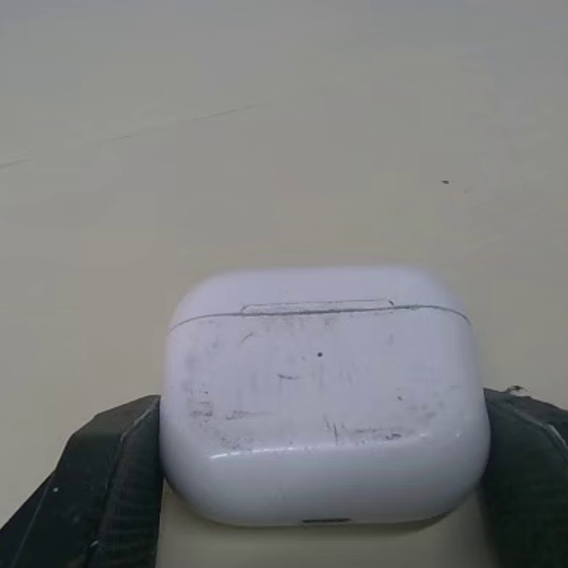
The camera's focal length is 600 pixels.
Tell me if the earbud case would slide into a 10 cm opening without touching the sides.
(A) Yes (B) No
(A) Yes
